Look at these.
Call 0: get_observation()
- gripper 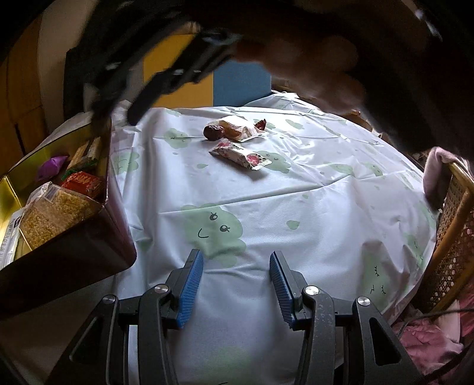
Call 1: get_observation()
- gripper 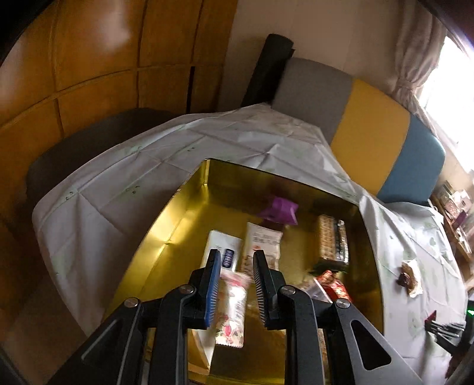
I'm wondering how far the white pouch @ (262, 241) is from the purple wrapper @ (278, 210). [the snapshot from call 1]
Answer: ~55 mm
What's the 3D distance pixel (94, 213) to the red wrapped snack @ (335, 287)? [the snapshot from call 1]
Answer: ~354 mm
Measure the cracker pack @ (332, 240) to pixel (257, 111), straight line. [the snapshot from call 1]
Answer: ~677 mm
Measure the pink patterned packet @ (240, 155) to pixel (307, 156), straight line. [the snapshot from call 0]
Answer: ~129 mm
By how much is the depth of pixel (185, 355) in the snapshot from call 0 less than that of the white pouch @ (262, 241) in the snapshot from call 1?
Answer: 154 mm
